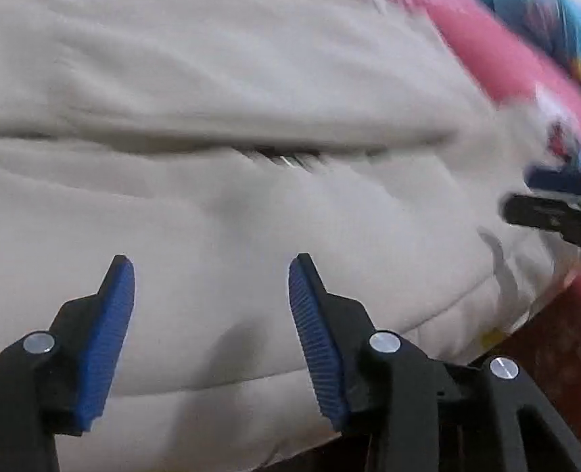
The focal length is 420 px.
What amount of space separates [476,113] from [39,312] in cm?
32.6

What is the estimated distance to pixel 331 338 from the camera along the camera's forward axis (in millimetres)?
89

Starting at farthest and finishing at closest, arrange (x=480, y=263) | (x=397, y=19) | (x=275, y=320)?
1. (x=397, y=19)
2. (x=480, y=263)
3. (x=275, y=320)

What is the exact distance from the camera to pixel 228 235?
0.172 m

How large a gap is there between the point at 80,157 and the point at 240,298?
89 millimetres

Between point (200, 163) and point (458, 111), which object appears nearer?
point (200, 163)

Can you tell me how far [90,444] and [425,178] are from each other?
0.232 m

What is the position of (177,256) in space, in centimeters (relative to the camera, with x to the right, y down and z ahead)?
(-4.3, 0.8, 15.7)

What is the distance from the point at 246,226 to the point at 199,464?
0.099m

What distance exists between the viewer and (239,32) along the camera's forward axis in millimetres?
262

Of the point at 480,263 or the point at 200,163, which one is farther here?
the point at 480,263

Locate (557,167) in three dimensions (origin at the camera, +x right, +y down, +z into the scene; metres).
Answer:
(0.201, -0.039, 0.260)

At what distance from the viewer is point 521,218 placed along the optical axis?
22.1 cm

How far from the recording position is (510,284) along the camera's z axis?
233 mm

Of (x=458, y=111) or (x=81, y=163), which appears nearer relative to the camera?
(x=81, y=163)

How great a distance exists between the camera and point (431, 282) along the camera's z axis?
0.198 meters

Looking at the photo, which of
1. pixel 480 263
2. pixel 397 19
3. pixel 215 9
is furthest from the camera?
pixel 397 19

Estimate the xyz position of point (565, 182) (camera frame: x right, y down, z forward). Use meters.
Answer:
(0.198, -0.027, 0.249)

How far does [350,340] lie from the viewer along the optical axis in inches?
3.49

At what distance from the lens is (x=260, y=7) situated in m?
0.293

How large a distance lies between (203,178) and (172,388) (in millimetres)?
96

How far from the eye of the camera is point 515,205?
22.3 centimetres
